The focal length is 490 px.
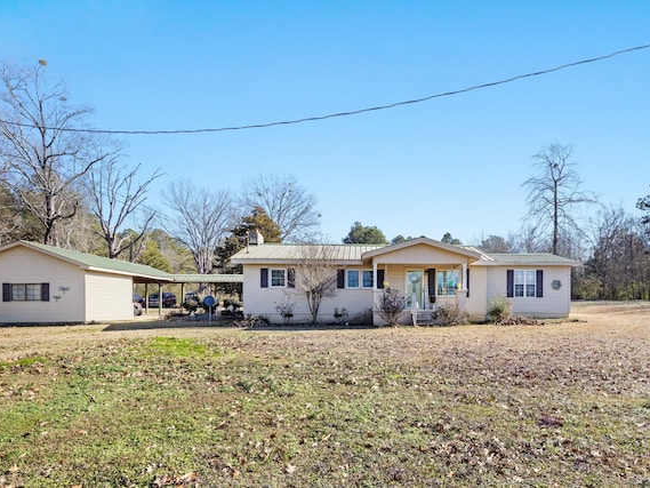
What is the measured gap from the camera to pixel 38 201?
3485 centimetres

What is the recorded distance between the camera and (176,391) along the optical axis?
7.13m

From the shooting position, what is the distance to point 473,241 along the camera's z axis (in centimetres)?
7038

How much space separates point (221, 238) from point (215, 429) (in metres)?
43.0

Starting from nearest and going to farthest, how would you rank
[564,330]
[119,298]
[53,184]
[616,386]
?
[616,386], [564,330], [119,298], [53,184]

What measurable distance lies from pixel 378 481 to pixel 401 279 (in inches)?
682

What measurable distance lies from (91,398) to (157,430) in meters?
2.05

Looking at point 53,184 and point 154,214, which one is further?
point 154,214

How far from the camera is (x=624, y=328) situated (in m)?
17.1

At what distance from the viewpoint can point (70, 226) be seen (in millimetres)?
36139

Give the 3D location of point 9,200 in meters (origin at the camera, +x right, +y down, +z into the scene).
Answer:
(-22.73, -3.12, 35.49)

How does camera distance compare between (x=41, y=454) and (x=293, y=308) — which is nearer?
(x=41, y=454)

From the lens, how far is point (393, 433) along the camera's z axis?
5168 mm

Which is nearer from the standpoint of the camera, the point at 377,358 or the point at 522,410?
the point at 522,410

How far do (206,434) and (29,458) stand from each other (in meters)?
1.60

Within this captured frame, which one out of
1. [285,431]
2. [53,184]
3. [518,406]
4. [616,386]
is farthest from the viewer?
[53,184]

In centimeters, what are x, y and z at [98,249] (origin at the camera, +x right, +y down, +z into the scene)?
(-2064, 53, 4497)

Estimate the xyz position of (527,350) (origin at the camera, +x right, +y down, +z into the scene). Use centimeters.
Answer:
(468, 246, 1147)

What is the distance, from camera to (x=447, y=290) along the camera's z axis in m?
21.0

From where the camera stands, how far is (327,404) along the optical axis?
638 cm

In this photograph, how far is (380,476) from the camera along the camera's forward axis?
410cm

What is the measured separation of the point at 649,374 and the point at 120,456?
8.34 m

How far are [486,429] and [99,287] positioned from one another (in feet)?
69.7
